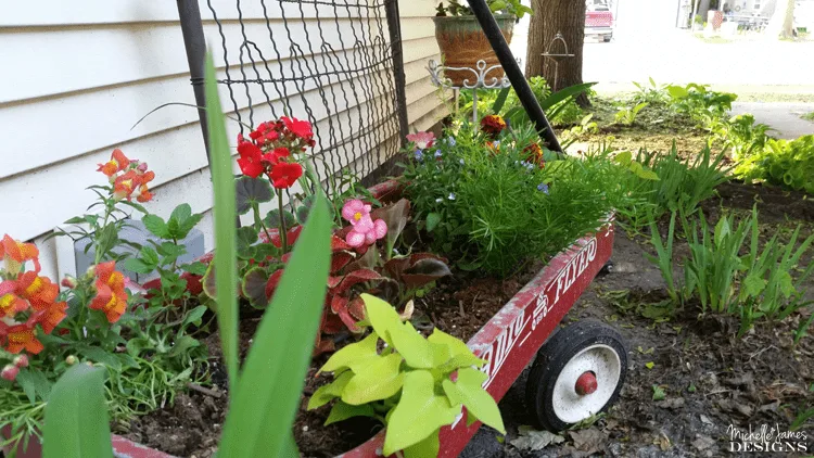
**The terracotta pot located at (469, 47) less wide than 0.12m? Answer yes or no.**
no

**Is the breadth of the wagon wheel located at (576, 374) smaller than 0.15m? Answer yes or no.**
no

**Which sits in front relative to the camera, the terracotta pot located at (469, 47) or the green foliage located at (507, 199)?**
green foliage

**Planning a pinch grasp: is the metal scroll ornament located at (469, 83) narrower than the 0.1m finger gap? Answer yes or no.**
no

